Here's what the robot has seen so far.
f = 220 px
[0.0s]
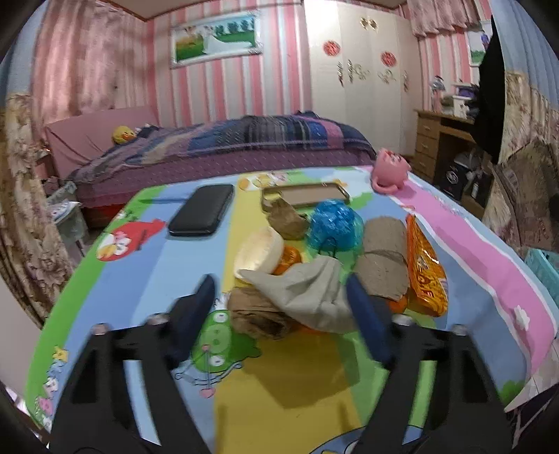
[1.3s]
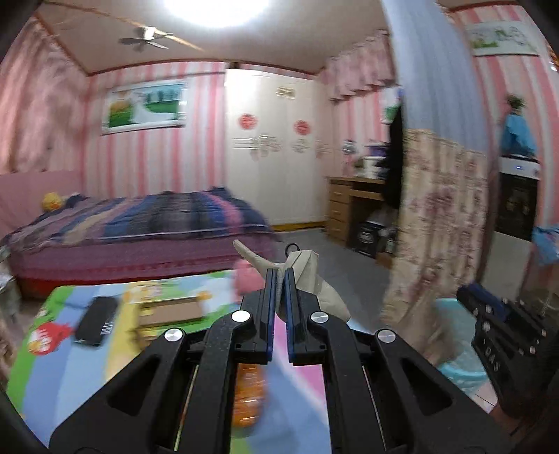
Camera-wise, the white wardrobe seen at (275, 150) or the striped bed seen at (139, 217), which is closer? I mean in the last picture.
The striped bed.
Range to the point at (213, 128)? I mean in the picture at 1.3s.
Approx. 284.5 cm.
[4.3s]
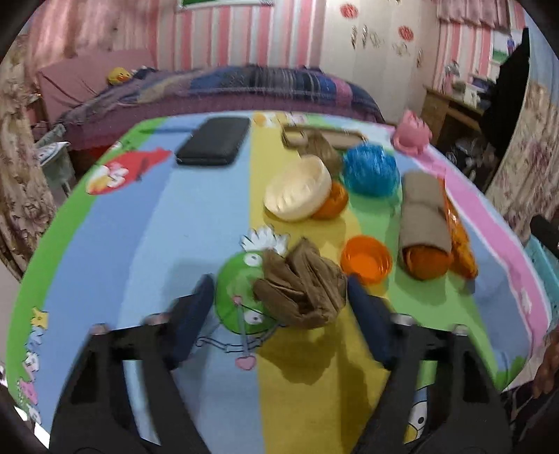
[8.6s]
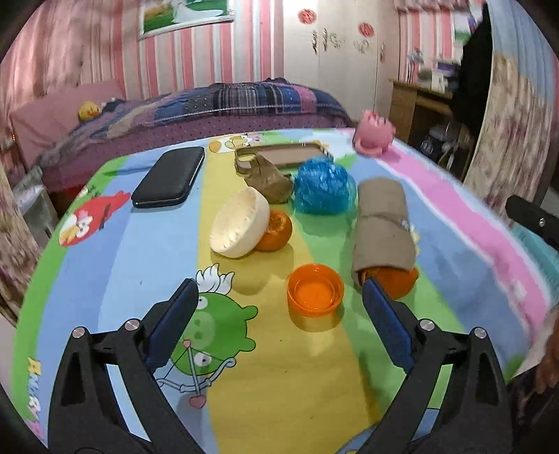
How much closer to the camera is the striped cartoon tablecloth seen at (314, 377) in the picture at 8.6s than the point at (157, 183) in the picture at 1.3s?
258.7 cm.
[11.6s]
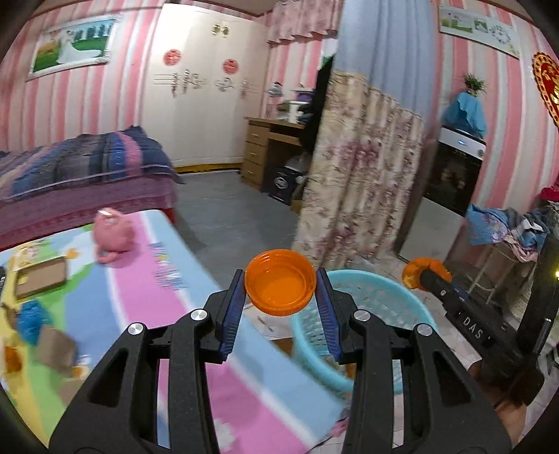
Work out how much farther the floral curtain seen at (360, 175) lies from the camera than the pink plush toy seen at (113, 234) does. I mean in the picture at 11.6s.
Approx. 53.9 cm.
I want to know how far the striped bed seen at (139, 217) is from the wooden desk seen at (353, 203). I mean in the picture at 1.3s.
Approx. 189.7 cm.
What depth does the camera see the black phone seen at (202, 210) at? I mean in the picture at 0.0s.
Approx. 33.5 cm.
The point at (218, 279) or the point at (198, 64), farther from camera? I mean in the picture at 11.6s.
The point at (198, 64).
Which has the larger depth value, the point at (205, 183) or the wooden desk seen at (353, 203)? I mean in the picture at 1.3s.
The point at (205, 183).
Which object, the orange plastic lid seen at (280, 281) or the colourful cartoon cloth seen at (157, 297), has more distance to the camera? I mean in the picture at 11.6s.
The colourful cartoon cloth.
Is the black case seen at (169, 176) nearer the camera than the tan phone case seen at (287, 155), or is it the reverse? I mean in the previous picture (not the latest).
The black case.
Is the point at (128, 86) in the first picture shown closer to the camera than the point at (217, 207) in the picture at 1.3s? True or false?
False.
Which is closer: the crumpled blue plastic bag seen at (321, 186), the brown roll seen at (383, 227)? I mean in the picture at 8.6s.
The brown roll.
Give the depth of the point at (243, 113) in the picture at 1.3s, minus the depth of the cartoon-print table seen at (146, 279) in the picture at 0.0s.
218.0 cm.
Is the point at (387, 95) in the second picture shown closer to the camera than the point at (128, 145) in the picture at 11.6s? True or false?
False.
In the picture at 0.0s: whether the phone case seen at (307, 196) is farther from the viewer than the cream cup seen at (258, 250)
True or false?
True.
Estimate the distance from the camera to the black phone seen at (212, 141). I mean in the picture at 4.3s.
Approx. 27.2 cm.
